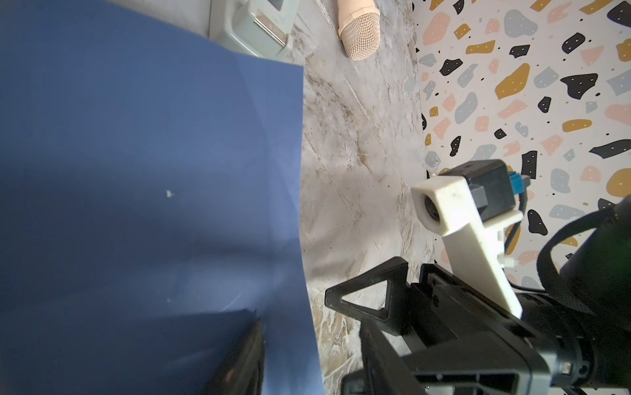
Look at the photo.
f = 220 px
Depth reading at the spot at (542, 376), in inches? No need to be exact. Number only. 4
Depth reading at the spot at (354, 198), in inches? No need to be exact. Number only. 11
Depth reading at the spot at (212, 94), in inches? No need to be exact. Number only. 3
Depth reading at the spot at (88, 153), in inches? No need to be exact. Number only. 2
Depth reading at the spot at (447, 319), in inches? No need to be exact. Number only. 6
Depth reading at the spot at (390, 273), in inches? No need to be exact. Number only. 8
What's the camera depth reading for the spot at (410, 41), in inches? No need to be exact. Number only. 19
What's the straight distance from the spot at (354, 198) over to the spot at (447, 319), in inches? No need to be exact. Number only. 7
